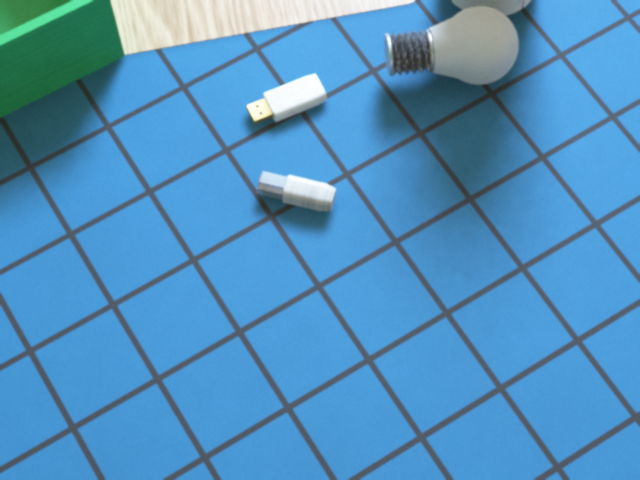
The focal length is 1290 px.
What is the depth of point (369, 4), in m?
0.798
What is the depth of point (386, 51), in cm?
75.7
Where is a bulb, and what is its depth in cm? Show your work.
Position in the image: (457, 47)
Edge pixels: (385, 58), (517, 40)
Apparent size = sqrt((517 - 385)^2 + (58 - 40)^2) = 133 px
True size: about 7.6 cm
Depth = focal length * true size / apparent size = 1290 * 7.6 / 133 = 73.7 cm
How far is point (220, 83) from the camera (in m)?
0.776
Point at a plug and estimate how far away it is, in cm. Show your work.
Position in the image: (288, 100)
Edge pixels: (250, 115), (321, 86)
Apparent size = sqrt((321 - 250)^2 + (115 - 86)^2) = 77 px
True size: about 4.6 cm
Depth = focal length * true size / apparent size = 1290 * 4.6 / 77 = 77.1 cm
